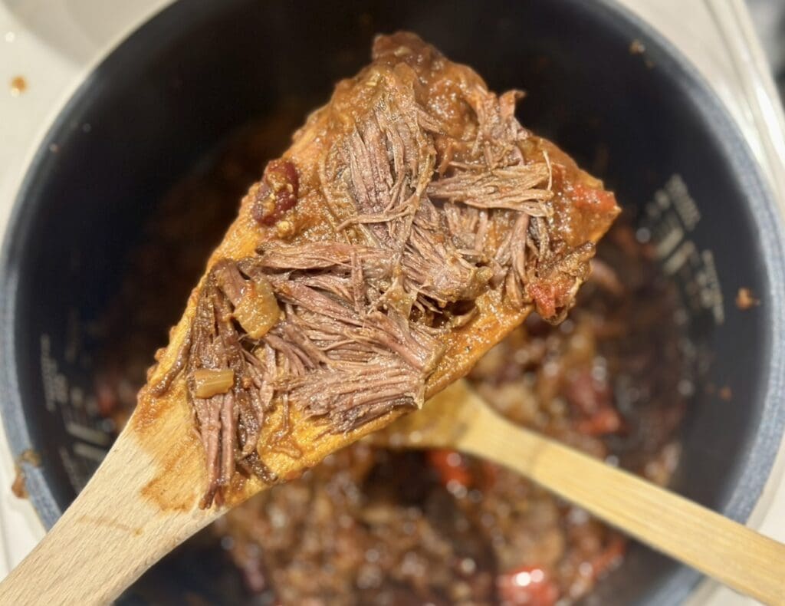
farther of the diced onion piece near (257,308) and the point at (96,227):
point at (96,227)
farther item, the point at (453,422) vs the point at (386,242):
point at (453,422)
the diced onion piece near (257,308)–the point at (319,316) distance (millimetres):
15
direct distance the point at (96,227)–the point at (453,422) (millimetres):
125
